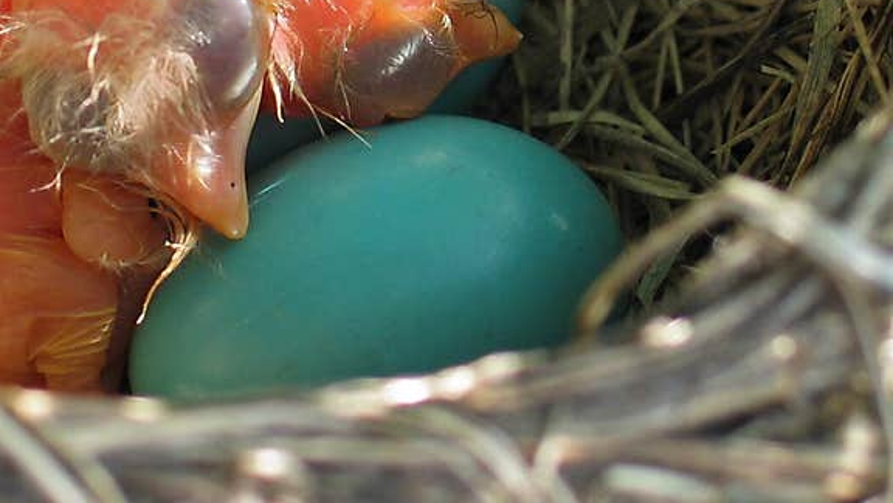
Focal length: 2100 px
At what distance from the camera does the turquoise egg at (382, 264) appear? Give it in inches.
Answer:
4.7 inches.
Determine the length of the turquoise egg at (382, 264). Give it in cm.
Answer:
2.8 centimeters.
